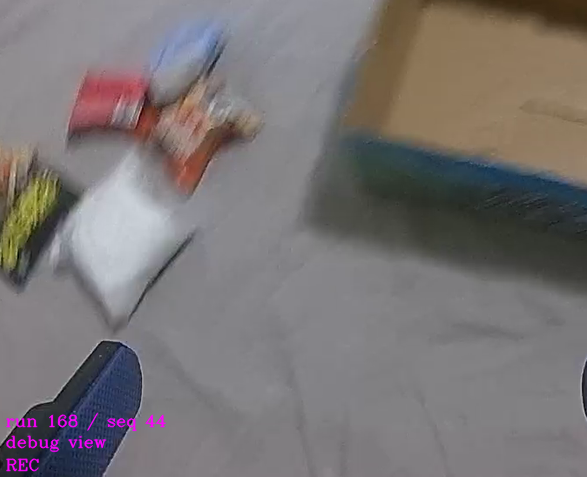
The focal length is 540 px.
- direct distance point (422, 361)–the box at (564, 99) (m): 0.282
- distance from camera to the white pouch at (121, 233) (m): 0.490
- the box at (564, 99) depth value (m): 0.451
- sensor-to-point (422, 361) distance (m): 0.407
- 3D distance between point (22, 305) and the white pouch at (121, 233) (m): 0.136
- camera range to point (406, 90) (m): 0.484
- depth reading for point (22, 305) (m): 0.492
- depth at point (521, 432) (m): 0.372
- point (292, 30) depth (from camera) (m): 0.539
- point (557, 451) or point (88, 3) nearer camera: point (557, 451)
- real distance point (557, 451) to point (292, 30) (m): 0.479
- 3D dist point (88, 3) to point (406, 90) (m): 0.441
